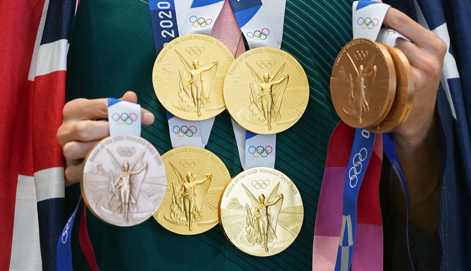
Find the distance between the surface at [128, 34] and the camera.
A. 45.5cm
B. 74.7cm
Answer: B.
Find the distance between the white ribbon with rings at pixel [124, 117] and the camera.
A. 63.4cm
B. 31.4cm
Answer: A.
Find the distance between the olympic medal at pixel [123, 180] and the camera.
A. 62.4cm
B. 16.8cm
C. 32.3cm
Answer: A.
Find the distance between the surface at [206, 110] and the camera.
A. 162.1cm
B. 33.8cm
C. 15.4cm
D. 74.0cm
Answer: D.
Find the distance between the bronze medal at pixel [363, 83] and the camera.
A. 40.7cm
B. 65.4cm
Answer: B.
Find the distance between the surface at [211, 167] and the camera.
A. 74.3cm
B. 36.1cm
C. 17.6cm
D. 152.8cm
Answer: A.
